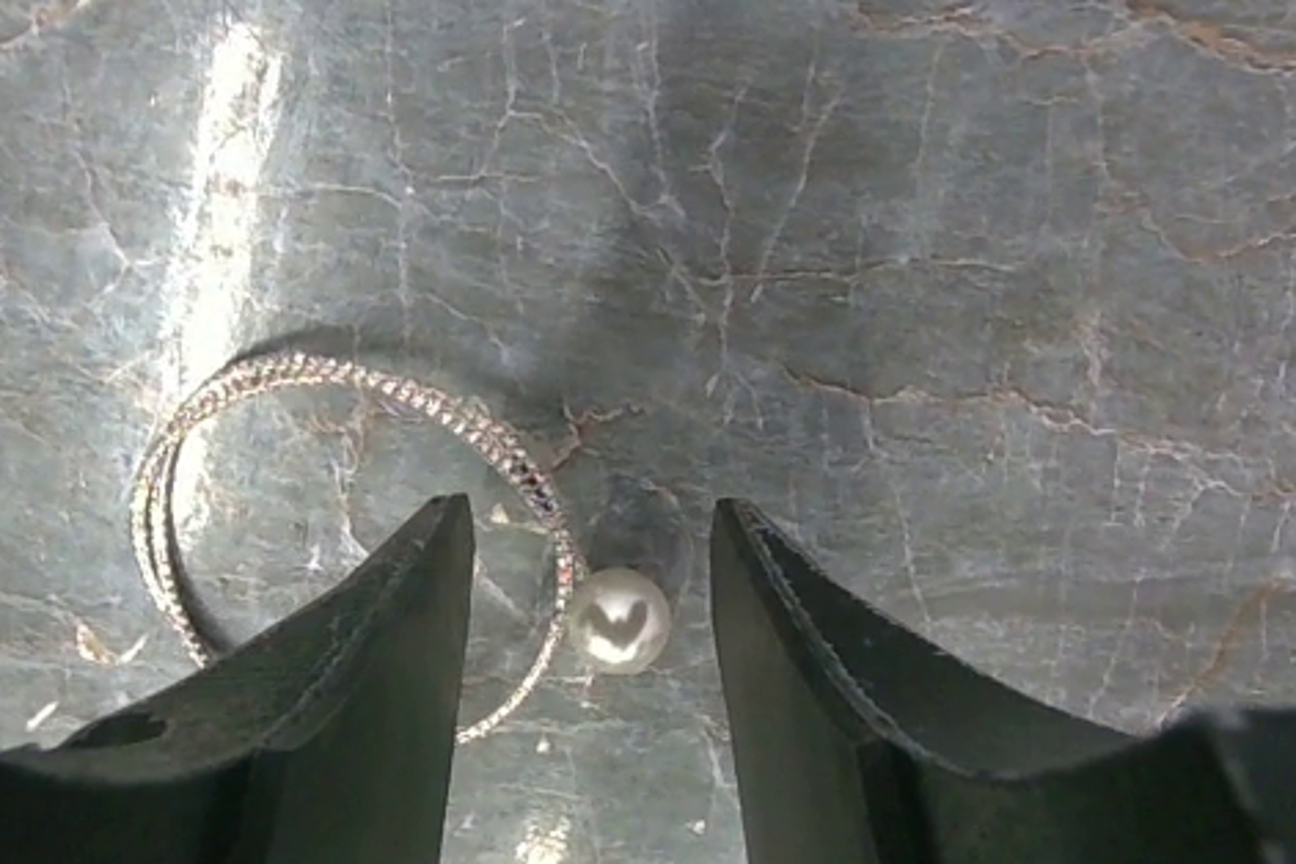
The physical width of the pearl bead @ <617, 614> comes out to 0.6 in.
